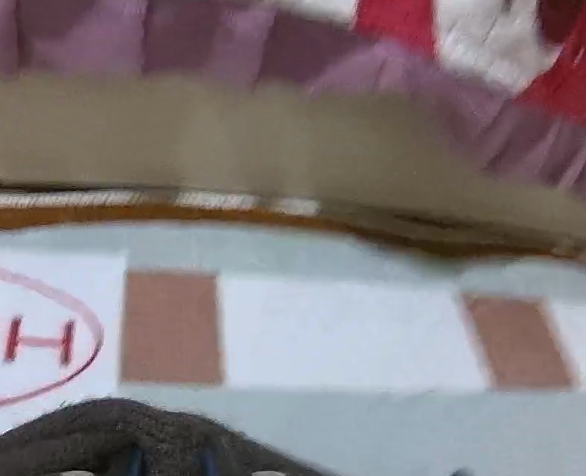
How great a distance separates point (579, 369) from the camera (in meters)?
0.30

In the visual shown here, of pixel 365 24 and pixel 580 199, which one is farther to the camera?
pixel 580 199

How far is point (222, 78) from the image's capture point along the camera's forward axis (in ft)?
0.86

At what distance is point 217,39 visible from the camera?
24.6 cm

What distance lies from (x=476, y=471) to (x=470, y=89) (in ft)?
0.54

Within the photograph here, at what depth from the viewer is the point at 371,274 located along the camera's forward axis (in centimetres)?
30.6

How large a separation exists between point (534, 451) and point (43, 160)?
0.29 m

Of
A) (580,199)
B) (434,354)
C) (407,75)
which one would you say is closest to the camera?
(407,75)

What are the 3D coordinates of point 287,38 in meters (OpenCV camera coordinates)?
(0.001, -0.093, 0.251)

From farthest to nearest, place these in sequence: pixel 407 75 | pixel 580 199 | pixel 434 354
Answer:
pixel 580 199 → pixel 434 354 → pixel 407 75

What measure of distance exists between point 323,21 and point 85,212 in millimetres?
158

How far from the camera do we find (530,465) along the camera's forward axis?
23.8cm

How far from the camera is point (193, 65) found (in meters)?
0.25

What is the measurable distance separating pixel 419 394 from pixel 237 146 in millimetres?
156

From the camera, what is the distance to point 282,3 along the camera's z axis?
23.9 cm

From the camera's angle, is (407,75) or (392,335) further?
(392,335)

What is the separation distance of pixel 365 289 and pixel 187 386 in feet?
0.38

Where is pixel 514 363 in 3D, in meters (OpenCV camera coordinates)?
(0.123, 0.063, 0.285)

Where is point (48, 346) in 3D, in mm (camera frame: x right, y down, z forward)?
(-104, 45, 220)

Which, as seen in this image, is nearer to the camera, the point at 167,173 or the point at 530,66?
the point at 530,66

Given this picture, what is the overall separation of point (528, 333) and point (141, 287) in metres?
0.22

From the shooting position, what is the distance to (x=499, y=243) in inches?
14.29

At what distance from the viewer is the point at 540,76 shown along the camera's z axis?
245 millimetres
